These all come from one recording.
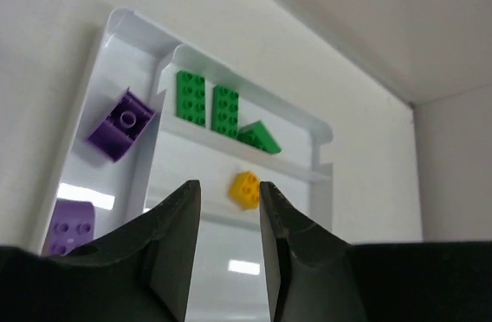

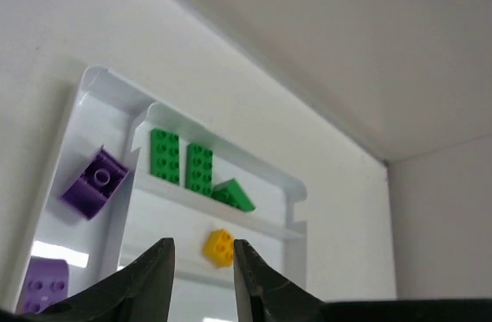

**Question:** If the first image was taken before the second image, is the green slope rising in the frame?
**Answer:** no

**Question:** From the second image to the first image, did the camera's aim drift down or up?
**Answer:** down

